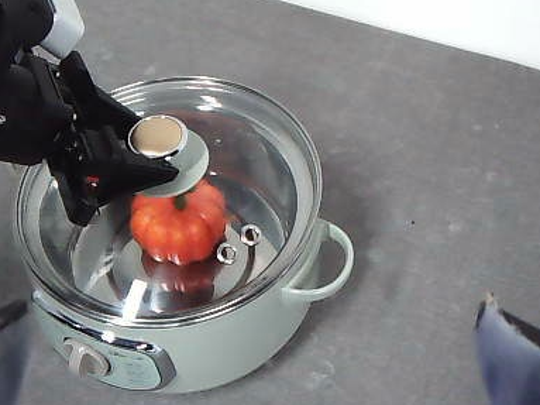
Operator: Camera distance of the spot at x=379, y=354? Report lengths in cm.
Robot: Roughly 56.4 centimeters.
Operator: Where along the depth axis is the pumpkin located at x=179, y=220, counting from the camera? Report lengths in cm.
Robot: It's about 51.6 centimeters away.
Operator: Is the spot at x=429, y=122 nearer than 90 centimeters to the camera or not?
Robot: yes
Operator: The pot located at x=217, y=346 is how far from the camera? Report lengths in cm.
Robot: That's 46.4 centimeters.
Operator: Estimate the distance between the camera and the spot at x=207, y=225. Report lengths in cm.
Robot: That's 52.7 centimeters.
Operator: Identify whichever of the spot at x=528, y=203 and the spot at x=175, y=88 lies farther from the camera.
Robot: That's the spot at x=528, y=203.
